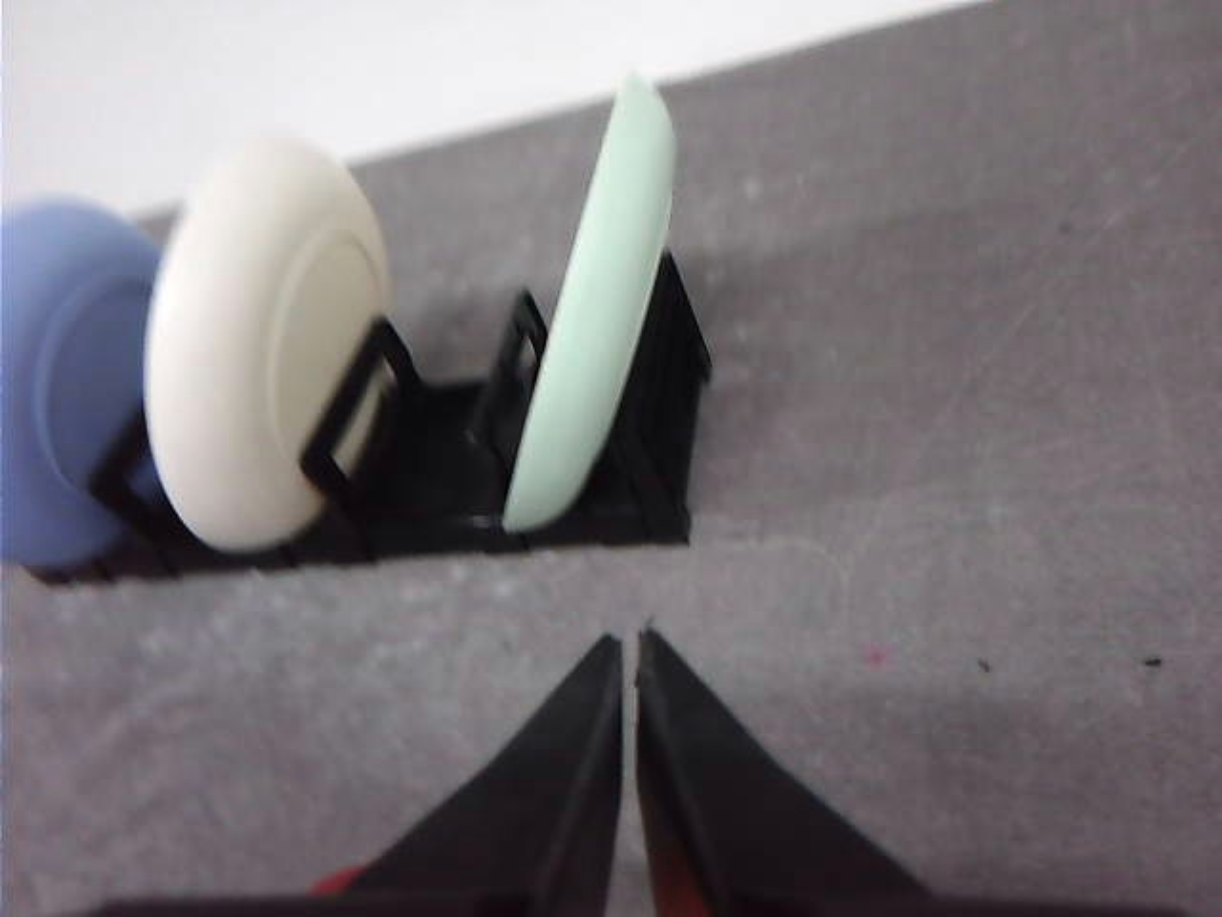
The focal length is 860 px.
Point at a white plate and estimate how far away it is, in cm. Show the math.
Location: (273, 285)
Opposite edges: (193, 531), (317, 152)
Span in pixels = √((317 - 193)² + (531 - 152)²) = 399 px
Real span ≈ 17.4 cm
Depth = focal length × real span / span in pixels = 860 × 17.4 / 399 = 37.5 cm
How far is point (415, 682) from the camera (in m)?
0.385
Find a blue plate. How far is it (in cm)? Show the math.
Location: (79, 262)
Opposite edges: (79, 203), (79, 560)
Span in pixels = 560 - 203 = 357 px
Real span ≈ 18.3 cm
Depth = focal length × real span / span in pixels = 860 × 18.3 / 357 = 44.1 cm
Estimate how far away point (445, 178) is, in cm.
71.2
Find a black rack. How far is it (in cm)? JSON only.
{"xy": [426, 491], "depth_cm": 45.9}
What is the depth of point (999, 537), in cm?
33.8
